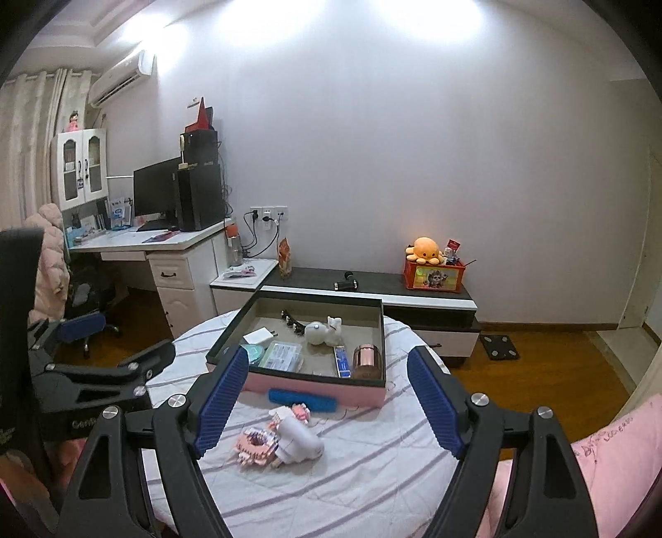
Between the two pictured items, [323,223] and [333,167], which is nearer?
[333,167]

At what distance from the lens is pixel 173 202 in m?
1.385

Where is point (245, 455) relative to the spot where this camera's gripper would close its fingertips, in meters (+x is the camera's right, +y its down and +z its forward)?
(-0.098, 0.173, 0.118)

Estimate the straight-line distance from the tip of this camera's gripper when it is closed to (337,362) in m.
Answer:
0.297

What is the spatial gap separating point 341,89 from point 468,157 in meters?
0.823

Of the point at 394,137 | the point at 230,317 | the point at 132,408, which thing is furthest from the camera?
the point at 394,137

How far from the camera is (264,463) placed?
24.4cm

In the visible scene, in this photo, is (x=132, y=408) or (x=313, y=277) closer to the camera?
(x=132, y=408)

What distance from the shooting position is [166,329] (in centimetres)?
162.2

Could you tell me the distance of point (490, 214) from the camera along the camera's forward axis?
1.291m

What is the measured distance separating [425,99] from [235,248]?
4.777ft

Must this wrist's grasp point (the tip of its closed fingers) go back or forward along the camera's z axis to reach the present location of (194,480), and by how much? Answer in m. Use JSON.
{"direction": "back", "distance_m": 0.085}

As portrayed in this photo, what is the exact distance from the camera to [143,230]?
143.7 cm

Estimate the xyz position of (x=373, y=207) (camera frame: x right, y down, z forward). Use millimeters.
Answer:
(272, -434, 1409)

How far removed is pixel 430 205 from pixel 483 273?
1.919 feet

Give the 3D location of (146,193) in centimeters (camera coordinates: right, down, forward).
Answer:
(-126.9, -63.7, 139.1)

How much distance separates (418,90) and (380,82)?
220 mm

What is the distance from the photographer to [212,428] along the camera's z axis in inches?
2.87

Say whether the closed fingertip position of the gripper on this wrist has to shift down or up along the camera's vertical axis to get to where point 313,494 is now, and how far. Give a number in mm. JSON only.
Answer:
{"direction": "down", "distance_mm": 205}

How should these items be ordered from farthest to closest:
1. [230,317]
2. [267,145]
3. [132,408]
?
1. [267,145]
2. [230,317]
3. [132,408]

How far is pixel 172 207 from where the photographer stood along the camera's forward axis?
140.2cm

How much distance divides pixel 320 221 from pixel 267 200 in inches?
14.15

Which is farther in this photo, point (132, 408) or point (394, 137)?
point (394, 137)

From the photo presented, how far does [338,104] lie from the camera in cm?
117.7

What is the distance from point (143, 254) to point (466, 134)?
193.9 cm

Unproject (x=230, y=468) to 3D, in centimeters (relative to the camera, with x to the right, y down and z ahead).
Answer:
(-11.9, 23.1, 24.1)

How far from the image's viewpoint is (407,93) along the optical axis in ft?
3.563
